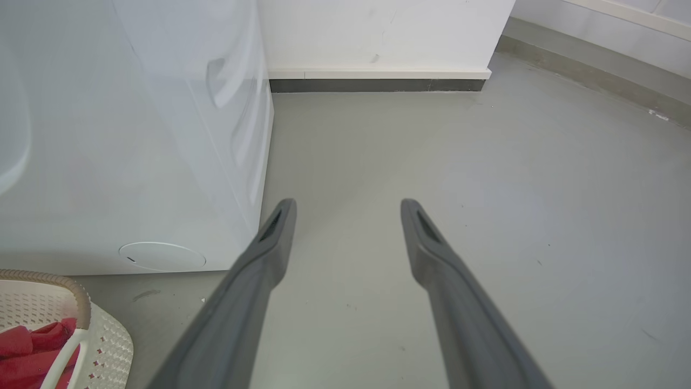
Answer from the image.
Give me the range from the camera to pixel (549, 170). In mm, please. Answer: ~677 millimetres
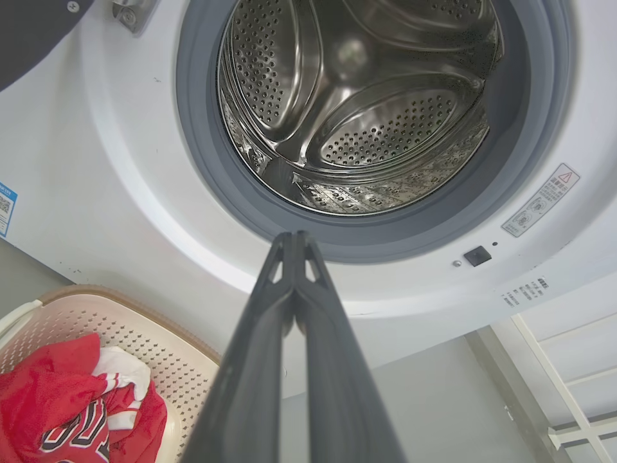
Give me the range from the camera to pixel (92, 278). In mm, please. Answer: ~454 millimetres
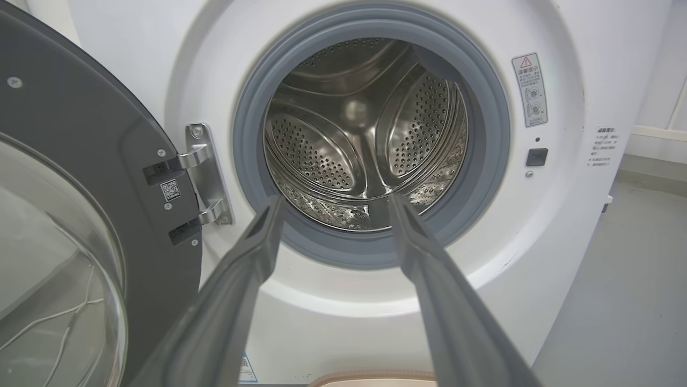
Give me the range from the camera to pixel (308, 148). In mm, please. Answer: ~737 millimetres
